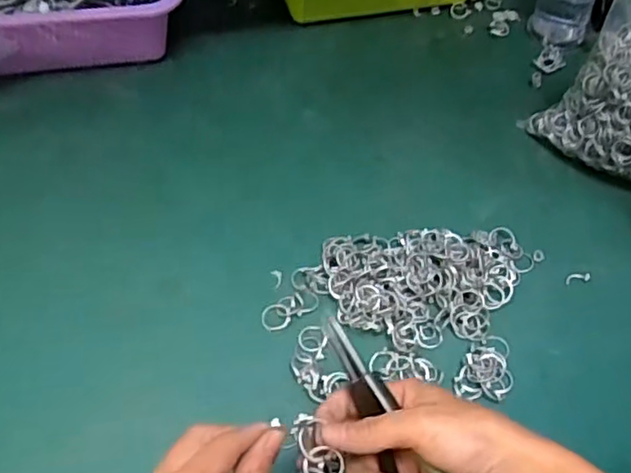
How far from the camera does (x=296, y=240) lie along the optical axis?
534 mm

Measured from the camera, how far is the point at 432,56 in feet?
2.282

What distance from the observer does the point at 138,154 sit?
608 millimetres

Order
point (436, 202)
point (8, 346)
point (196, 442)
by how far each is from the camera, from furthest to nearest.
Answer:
1. point (436, 202)
2. point (8, 346)
3. point (196, 442)

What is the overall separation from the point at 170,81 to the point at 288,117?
12.6 centimetres

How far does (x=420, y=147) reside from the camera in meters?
0.614

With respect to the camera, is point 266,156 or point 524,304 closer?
point 524,304

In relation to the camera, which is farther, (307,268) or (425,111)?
(425,111)

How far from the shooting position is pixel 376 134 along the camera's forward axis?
0.627m

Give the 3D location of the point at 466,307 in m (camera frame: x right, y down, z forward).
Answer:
(0.119, 0.056, 0.480)

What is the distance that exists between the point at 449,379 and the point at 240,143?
30.0cm

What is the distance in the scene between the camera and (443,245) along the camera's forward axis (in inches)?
20.12

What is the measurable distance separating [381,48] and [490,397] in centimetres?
41.9

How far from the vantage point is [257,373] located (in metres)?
0.461

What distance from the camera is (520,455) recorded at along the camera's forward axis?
312 millimetres

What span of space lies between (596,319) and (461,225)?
13.6 centimetres

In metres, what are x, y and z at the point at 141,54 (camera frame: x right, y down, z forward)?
(-0.171, -0.182, 0.660)

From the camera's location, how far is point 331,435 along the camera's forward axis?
13.03 inches

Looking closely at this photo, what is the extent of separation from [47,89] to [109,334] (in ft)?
0.949

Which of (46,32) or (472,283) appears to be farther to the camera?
(46,32)

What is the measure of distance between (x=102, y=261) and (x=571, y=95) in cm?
44.2

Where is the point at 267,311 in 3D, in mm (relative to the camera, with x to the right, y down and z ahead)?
(-35, 58, 491)

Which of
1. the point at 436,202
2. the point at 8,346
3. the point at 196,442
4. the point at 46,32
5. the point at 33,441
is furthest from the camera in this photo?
the point at 46,32
